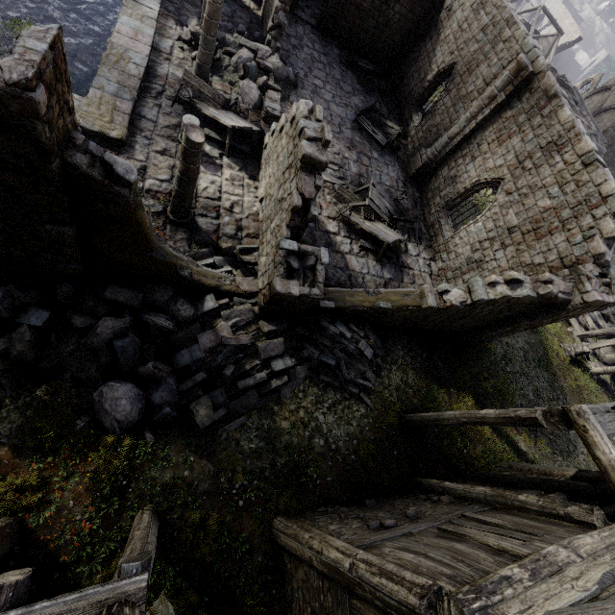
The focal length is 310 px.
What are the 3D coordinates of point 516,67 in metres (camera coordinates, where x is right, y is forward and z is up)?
(8.70, 12.80, 9.98)

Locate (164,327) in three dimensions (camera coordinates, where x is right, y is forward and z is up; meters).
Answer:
(-3.58, 7.72, -0.49)

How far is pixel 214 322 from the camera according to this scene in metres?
8.46

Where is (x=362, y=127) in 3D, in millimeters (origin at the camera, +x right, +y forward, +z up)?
(3094, 17219, 10089)

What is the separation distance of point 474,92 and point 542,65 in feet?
10.9

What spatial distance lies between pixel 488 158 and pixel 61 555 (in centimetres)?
1919

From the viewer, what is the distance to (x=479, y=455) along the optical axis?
12.0 metres

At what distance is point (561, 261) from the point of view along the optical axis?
11.0 meters

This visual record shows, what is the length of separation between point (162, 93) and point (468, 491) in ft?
55.6

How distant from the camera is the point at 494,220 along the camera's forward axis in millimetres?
13398

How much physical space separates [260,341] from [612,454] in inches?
318

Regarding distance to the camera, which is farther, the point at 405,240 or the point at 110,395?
the point at 405,240

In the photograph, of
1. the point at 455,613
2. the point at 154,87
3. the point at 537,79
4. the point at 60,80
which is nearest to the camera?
the point at 455,613

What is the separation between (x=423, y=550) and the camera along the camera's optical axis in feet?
17.3

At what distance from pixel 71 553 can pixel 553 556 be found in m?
8.19

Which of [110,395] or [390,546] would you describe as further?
[110,395]

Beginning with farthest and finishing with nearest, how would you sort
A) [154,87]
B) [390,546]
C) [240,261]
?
[154,87], [240,261], [390,546]

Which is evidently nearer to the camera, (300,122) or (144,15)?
(300,122)

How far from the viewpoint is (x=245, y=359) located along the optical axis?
855cm

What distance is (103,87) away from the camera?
408 inches

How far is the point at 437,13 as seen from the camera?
1852 cm

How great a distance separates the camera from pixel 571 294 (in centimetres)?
1034

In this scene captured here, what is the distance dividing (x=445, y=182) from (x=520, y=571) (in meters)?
16.3
